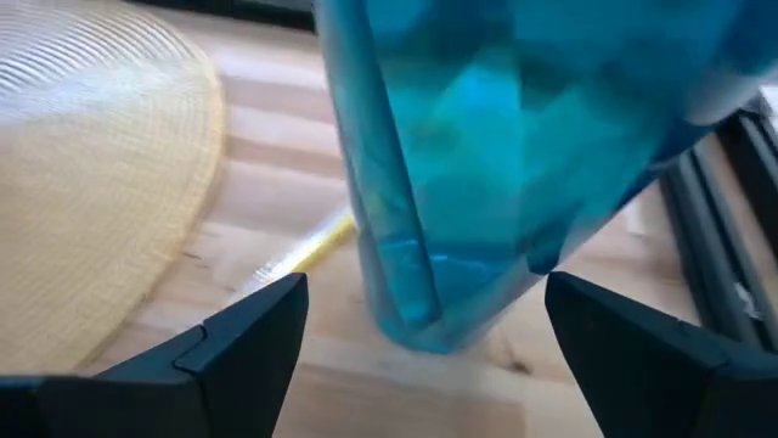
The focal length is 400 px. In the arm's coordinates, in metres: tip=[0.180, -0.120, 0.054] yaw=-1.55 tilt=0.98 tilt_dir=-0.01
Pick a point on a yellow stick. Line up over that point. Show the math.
Yellow stick: pixel (304, 248)
Where the gripper would land: (412, 362)
Offset right in the image ~ -0.053 m
Offset up in the image ~ 0.054 m
Image right, in the arm's axes = (cos(yaw), sin(yaw)) = (cos(-1.55), sin(-1.55)) = (0.021, -1.000)
Image up, in the arm's axes = (-sin(yaw), cos(yaw)) = (1.000, 0.021)
Move = offset right * image right + offset up * image up = -0.053 * (0.021, -1.000) + 0.054 * (1.000, 0.021) = (0.053, 0.054) m
New position = tip + move = (0.180, -0.120) + (0.053, 0.054) = (0.233, -0.066) m
Distance to move = sqrt(0.053**2 + 0.054**2) = 0.076 m
Lined up before the move (within 0.02 m)? 0.076 >= 0.02, so no
